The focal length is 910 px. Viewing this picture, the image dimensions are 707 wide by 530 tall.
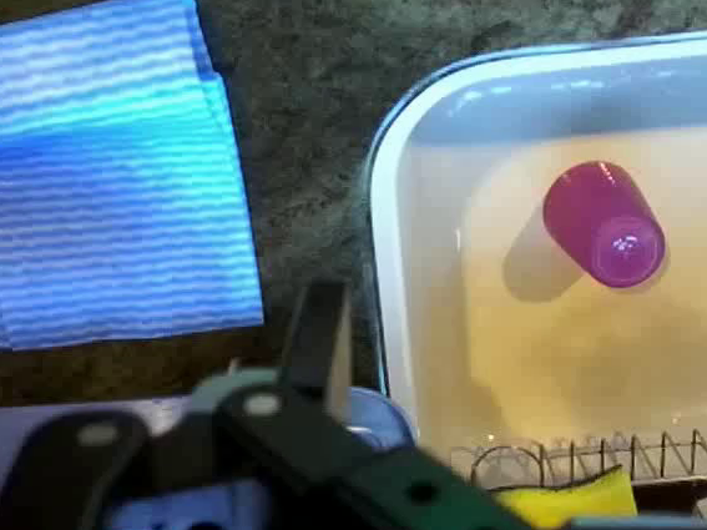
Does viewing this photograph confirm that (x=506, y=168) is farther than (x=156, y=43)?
Yes

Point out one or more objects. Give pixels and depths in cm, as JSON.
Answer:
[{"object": "yellow sponge", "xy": [567, 501], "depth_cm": 59.8}, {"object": "blue striped cloth", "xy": [74, 181], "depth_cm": 43.5}, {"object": "white sink", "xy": [393, 242], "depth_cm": 46.4}, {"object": "purple cup", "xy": [605, 223], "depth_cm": 60.1}]

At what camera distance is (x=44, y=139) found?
40.8 centimetres

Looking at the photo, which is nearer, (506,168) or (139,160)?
(139,160)

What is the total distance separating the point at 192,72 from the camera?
0.383 metres

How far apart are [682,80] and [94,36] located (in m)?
0.424

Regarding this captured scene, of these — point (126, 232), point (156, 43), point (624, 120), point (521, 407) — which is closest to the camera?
point (156, 43)

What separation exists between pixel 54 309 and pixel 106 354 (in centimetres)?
3.6

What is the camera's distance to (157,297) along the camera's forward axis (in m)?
0.466

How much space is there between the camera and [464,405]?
0.738m

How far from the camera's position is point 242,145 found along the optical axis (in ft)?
1.439

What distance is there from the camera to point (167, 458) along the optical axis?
115 millimetres

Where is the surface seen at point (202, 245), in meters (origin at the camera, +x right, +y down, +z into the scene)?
(-0.073, -0.010, 0.453)

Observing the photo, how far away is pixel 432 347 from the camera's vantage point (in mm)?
715

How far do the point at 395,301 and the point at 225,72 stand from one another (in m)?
0.146

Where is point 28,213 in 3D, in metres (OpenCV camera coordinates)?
(-0.154, -0.025, 0.446)

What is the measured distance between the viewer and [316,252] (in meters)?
0.463
